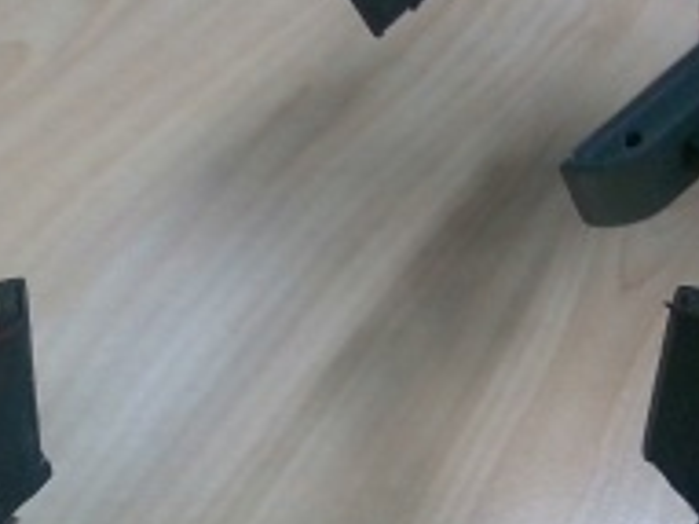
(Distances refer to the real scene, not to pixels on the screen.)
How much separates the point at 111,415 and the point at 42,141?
0.105m

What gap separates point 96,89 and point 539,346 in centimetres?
17.1

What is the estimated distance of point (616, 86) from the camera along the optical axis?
1.073 ft

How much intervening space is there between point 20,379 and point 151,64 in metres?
0.218

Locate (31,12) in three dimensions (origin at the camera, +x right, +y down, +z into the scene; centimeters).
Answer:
(-12.1, -9.5, 29.7)

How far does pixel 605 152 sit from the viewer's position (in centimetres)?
13.9

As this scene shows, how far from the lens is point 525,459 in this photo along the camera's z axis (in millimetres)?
210

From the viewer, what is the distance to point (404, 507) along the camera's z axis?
195 mm

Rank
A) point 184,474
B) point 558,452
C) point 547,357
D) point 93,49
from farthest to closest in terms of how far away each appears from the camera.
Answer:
point 93,49
point 547,357
point 558,452
point 184,474

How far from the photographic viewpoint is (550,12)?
0.356 metres

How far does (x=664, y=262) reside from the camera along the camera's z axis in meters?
0.267

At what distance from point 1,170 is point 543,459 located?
0.597ft

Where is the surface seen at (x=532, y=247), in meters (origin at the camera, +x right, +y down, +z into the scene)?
(0.058, -0.004, 0.261)

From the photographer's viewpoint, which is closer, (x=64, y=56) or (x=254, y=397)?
(x=254, y=397)

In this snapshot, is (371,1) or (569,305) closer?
(371,1)

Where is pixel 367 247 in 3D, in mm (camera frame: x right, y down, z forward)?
(5, -4, 249)

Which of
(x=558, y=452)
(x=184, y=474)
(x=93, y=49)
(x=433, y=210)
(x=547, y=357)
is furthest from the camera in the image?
(x=93, y=49)

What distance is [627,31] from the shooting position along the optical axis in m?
0.355

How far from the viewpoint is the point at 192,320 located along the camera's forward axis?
219 mm

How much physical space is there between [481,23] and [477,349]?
0.167m

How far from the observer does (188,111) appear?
0.903 ft

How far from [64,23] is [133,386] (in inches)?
6.40

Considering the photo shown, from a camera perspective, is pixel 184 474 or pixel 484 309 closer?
pixel 184 474
